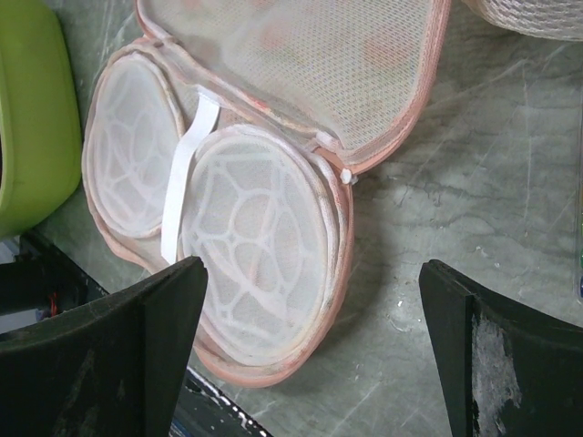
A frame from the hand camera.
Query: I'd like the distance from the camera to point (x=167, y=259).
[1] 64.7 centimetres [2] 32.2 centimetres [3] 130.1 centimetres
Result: 2
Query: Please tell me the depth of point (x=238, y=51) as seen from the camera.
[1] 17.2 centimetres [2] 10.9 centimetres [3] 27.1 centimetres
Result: 3
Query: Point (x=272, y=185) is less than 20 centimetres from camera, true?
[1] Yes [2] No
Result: 2
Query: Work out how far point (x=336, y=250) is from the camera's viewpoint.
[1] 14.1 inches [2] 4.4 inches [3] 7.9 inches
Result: 3
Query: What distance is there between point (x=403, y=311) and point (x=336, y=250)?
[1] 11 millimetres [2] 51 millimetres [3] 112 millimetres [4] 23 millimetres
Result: 2
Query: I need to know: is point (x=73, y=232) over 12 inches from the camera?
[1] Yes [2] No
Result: 1
